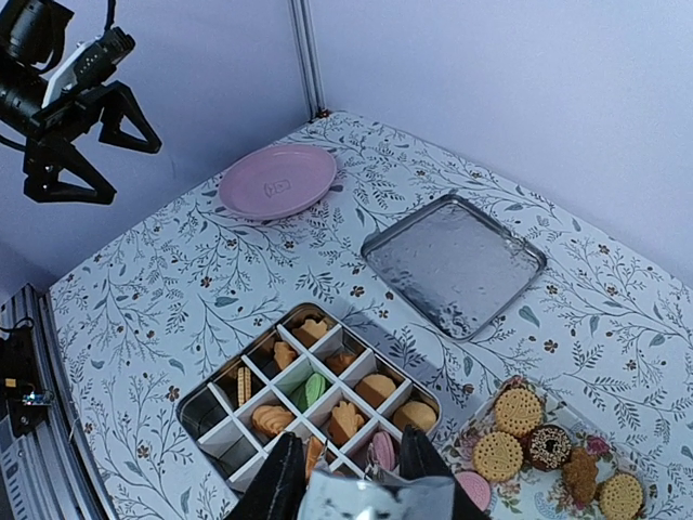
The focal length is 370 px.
Query: Looking at this photo, is the spot at pixel (339, 14) farther from the camera than the spot at pixel (332, 497)? Reply YES or NO.
Result: YES
Query: What's nearer the camera in this picture, the spot at pixel (276, 498) or the spot at pixel (565, 39)?
Result: the spot at pixel (276, 498)
Query: between the spot at pixel (129, 499) and the spot at pixel (282, 29) which is further from camera
Result: the spot at pixel (282, 29)
Query: Estimate depth: the spot at pixel (344, 388). Give it in inches.
Result: 12.1 in
